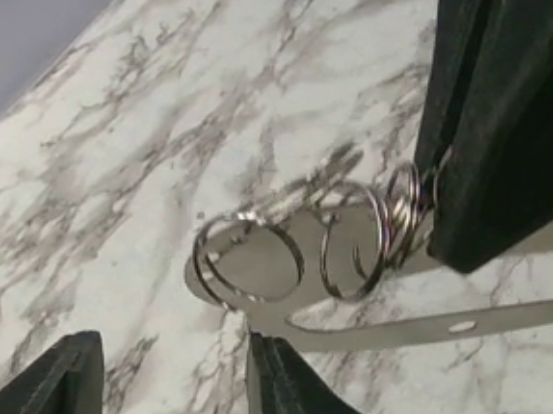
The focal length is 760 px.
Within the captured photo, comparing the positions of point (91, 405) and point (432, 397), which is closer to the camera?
point (91, 405)

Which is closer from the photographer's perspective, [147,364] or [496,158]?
[496,158]

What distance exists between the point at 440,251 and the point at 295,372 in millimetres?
50

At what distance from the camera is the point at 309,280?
15.6cm

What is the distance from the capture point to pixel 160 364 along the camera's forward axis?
0.494 metres

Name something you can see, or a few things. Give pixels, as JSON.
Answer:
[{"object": "keyring", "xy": [492, 312]}]

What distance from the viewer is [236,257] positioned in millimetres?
155

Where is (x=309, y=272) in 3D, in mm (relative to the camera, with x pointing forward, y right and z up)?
(155, 6, -13)

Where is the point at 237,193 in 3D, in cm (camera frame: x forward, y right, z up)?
(57.1, -3.0, 1.0)

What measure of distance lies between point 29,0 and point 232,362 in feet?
1.480

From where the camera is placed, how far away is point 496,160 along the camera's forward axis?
13.3 centimetres

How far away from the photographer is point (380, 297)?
479 millimetres

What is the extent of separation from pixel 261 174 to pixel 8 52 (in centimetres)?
32.4

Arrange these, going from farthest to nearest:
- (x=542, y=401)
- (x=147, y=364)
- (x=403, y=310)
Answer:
(x=147, y=364)
(x=403, y=310)
(x=542, y=401)

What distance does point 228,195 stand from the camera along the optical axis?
0.572 metres

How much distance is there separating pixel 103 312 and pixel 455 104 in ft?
1.437

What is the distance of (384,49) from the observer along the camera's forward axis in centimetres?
62.0

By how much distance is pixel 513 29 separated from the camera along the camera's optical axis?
11.5 centimetres
